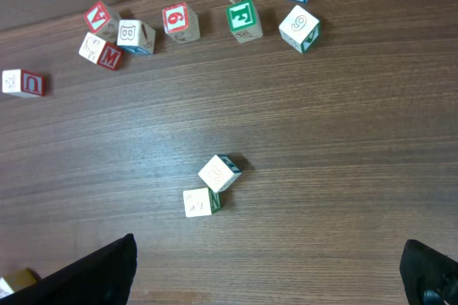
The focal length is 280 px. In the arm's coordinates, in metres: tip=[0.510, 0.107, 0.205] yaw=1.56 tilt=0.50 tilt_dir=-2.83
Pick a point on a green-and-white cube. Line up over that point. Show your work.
Green-and-white cube: at (242, 13)
Where the gripper would land: (303, 191)
Error right in the picture ≈ -0.062 m
Error up in the picture ≈ 0.190 m
Picture right, in the arm's axes = (cos(yaw), sin(yaw)) = (cos(1.56), sin(1.56)) = (0.011, 1.000)
Picture up, in the arm's axes = (-sin(yaw), cos(yaw)) = (-1.000, 0.011)
Move = error right × picture right + error up × picture up = -0.062 × (0.011, 1.000) + 0.190 × (-1.000, 0.011) = (-0.191, -0.060) m
New position = tip + move = (0.510, 0.107) + (-0.191, -0.060) = (0.319, 0.047) m
Length of the move = √((-0.191)² + (-0.060)²) = 0.200 m
Lined up before the move (within 0.02 m)? 0.200 ≥ 0.02, so no
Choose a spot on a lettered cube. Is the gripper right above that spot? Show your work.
Lettered cube: at (23, 83)
Where the gripper would land: (303, 191)
Error right in the picture ≈ -0.359 m
Error up in the picture ≈ 0.134 m
Picture right, in the arm's axes = (cos(yaw), sin(yaw)) = (cos(1.56), sin(1.56)) = (0.011, 1.000)
Picture up, in the arm's axes = (-sin(yaw), cos(yaw)) = (-1.000, 0.011)
Move = error right × picture right + error up × picture up = -0.359 × (0.011, 1.000) + 0.134 × (-1.000, 0.011) = (-0.138, -0.358) m
New position = tip + move = (0.510, 0.107) + (-0.138, -0.358) = (0.372, -0.251) m
Length of the move = √((-0.138)² + (-0.358)²) = 0.384 m
Lined up (within 0.02 m)? 0.384 ≥ 0.02, so no
